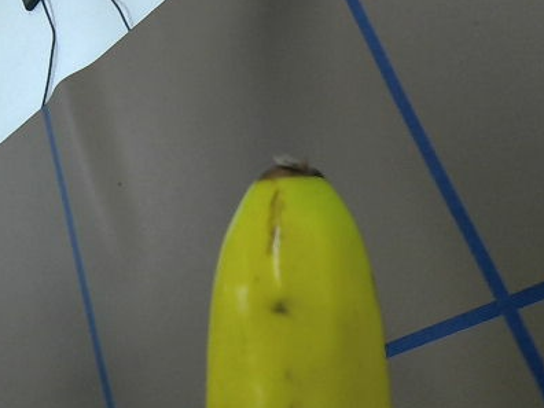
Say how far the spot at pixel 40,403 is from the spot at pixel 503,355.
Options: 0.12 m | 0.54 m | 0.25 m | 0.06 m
0.54 m
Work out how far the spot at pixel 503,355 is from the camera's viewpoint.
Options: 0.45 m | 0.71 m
0.45 m
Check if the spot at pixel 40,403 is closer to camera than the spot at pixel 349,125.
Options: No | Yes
No
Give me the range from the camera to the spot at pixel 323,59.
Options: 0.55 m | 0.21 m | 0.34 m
0.55 m
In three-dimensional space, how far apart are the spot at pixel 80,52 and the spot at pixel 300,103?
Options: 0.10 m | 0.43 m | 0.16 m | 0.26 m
0.43 m
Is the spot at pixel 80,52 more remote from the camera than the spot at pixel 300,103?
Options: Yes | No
Yes
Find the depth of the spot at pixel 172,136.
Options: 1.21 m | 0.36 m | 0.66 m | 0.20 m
0.66 m
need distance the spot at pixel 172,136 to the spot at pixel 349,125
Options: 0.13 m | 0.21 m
0.21 m
